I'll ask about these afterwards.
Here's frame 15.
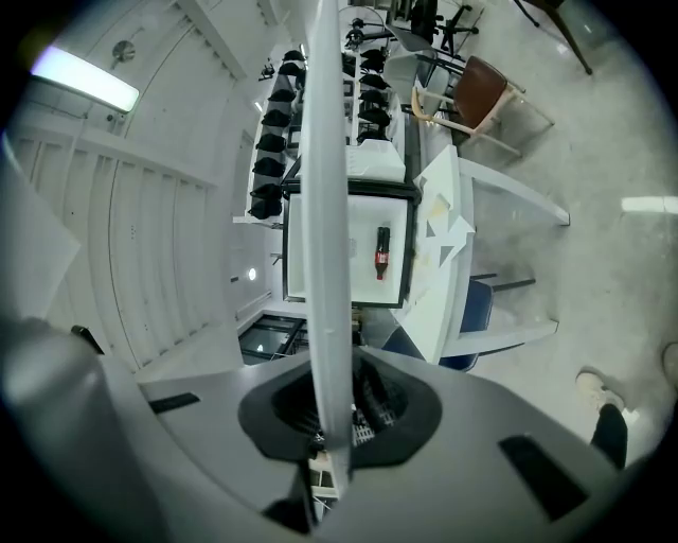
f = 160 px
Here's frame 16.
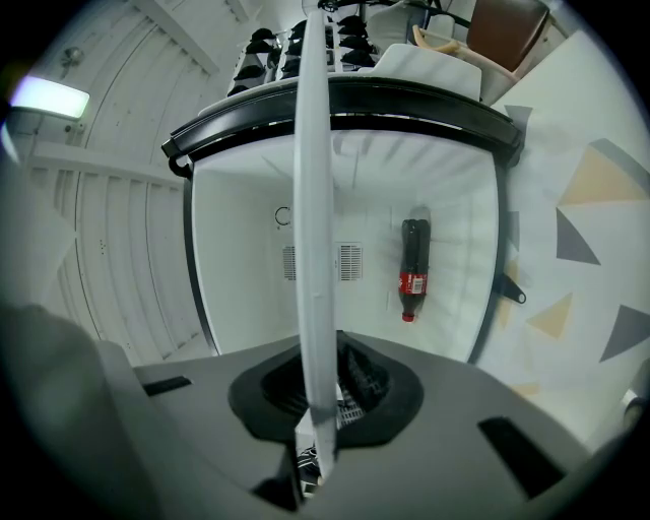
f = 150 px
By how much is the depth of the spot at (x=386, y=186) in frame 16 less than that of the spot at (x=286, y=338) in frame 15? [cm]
474.4 centimetres
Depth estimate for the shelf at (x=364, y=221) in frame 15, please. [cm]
72.7 centimetres
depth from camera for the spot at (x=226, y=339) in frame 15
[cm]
204.5 centimetres
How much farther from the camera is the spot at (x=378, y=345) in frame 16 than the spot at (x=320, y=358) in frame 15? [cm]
2.4 centimetres
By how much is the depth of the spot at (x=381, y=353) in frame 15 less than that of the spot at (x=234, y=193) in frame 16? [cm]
14.0 centimetres
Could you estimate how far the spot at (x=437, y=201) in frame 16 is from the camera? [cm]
25.7 centimetres
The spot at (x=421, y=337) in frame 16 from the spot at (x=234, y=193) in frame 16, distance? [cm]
49.4 centimetres
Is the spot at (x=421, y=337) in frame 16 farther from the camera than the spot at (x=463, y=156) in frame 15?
No
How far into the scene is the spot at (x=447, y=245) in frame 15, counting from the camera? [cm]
35.2 centimetres
